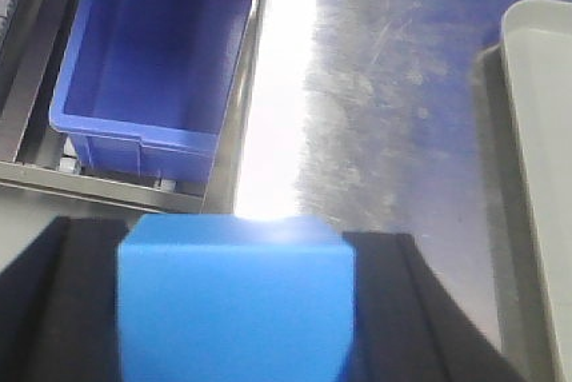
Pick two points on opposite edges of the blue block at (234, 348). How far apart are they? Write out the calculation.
Actual size ~ 3.1 cm
Opposite edges: (118, 347), (350, 349)
Size in the image = sqrt((350 - 118)**2 + (349 - 347)**2) = 232 px
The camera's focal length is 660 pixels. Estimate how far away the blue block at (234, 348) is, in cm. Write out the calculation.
Depth = focal length * actual size / size in the image = 660 * 3.1 / 232 = 8.8 cm
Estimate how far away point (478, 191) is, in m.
0.32
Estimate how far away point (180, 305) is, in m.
0.09
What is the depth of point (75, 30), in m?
0.81
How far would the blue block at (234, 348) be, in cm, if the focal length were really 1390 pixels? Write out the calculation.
Depth = focal length * actual size / size in the image = 1390 * 3.1 / 232 = 18.6 cm
